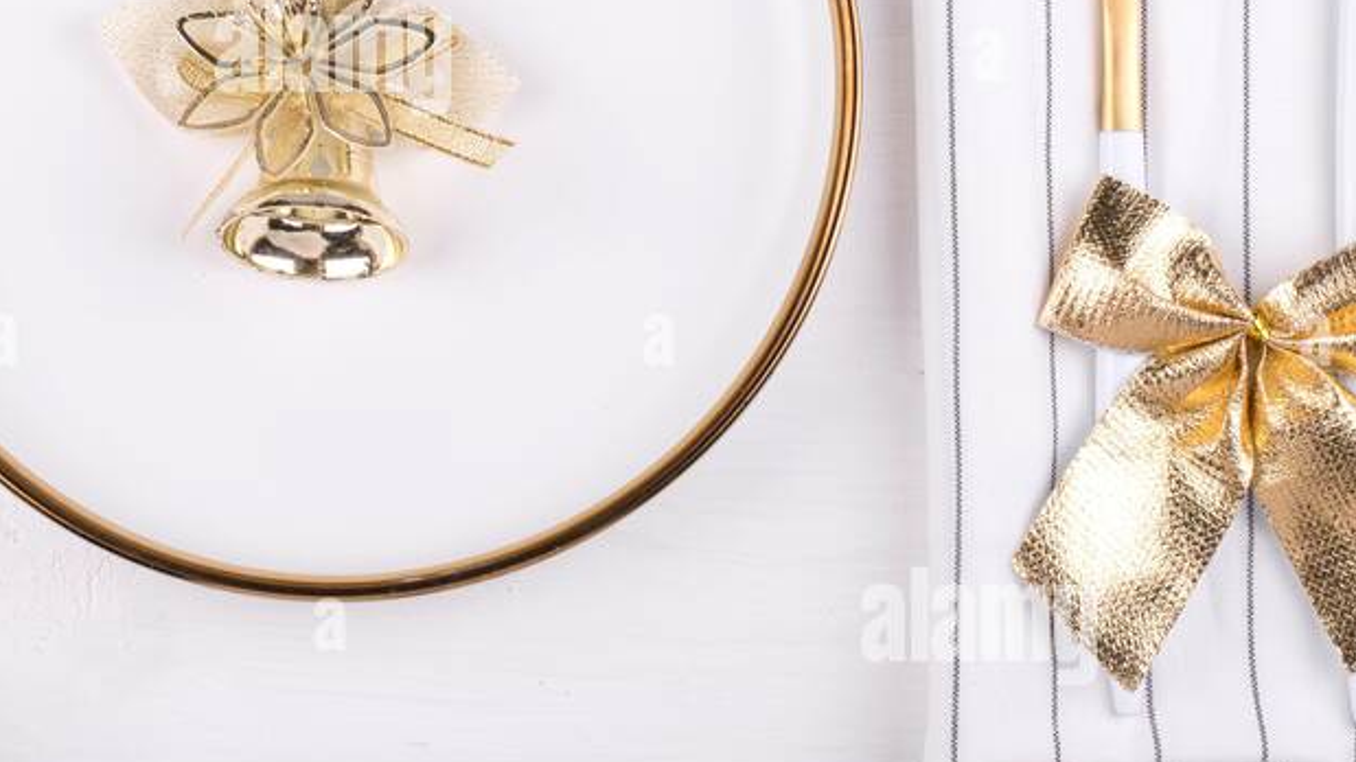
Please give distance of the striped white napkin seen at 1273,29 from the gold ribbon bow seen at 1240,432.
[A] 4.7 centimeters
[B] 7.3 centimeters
[B] 7.3 centimeters
